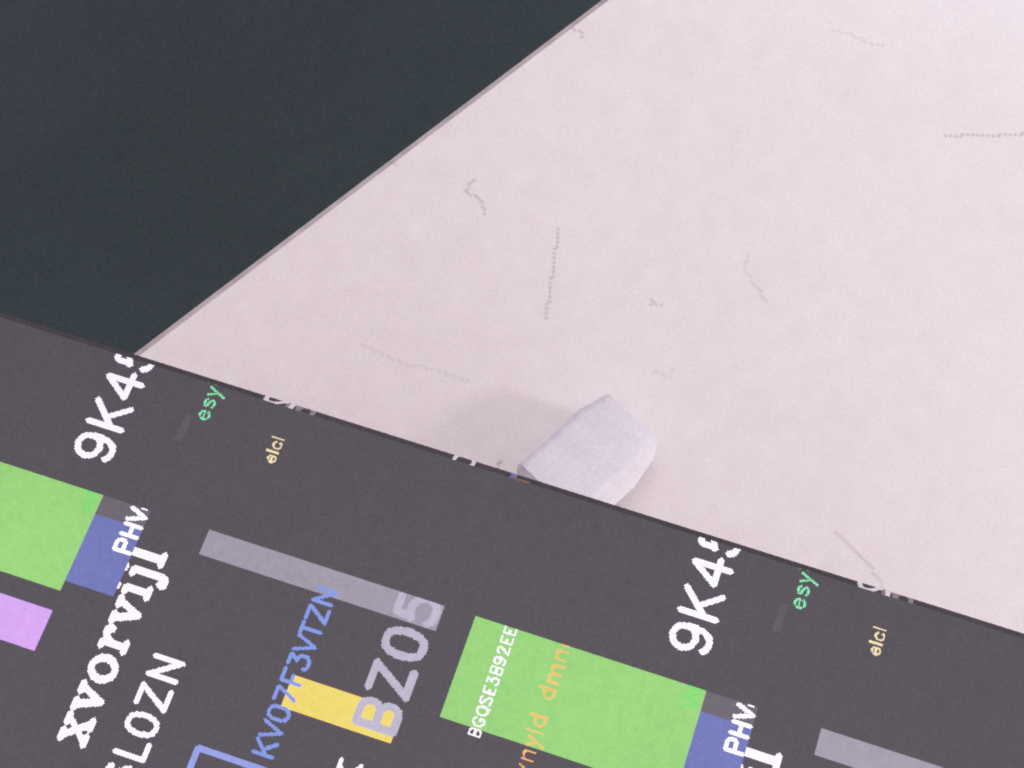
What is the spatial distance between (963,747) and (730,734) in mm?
21

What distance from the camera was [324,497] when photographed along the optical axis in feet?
0.591

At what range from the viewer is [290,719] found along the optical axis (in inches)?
6.75

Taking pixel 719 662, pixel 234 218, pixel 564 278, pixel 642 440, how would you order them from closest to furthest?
pixel 719 662 < pixel 642 440 < pixel 564 278 < pixel 234 218

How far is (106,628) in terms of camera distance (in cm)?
17.5

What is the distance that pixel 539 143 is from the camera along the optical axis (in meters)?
0.388

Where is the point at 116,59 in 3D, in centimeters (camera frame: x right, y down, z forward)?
(-14.1, -11.6, 68.5)

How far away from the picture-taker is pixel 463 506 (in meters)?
0.180

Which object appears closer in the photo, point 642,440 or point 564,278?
point 642,440

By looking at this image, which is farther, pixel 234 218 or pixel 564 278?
pixel 234 218

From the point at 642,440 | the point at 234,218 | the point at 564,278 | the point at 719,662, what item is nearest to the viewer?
the point at 719,662

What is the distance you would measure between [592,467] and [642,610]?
16.8 cm

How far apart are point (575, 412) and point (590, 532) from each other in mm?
171

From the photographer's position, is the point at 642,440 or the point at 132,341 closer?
the point at 642,440

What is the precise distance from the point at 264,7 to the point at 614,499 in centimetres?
42.8

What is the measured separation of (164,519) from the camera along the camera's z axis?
0.179m

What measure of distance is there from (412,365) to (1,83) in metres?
0.335

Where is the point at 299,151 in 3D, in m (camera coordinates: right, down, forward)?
(-0.092, -0.101, 0.830)

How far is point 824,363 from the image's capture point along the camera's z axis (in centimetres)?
36.8

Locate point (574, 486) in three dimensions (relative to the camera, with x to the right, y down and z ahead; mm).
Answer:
(11, 18, 343)

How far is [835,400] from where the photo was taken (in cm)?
36.5

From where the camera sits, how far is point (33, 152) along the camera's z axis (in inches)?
27.17
